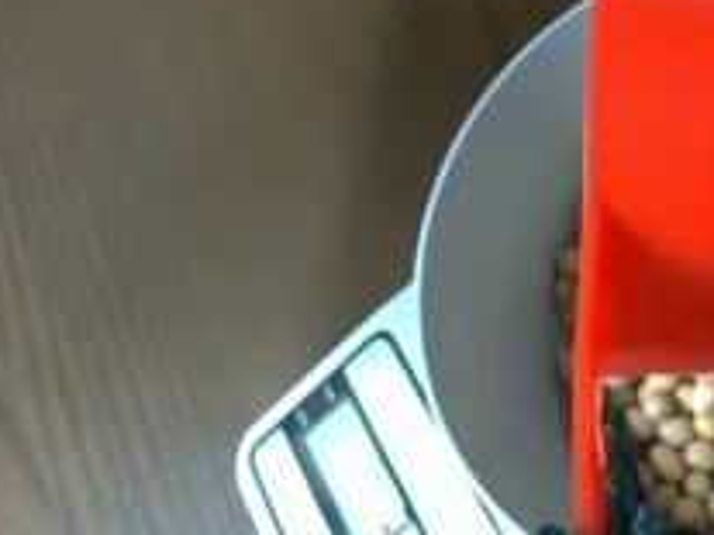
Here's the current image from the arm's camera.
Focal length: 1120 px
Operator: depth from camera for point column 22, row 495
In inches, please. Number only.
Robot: 14.6
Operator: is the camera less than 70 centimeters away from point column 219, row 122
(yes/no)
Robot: yes
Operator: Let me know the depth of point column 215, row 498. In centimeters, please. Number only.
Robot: 33.2
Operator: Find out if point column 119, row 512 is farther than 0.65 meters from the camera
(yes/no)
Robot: no
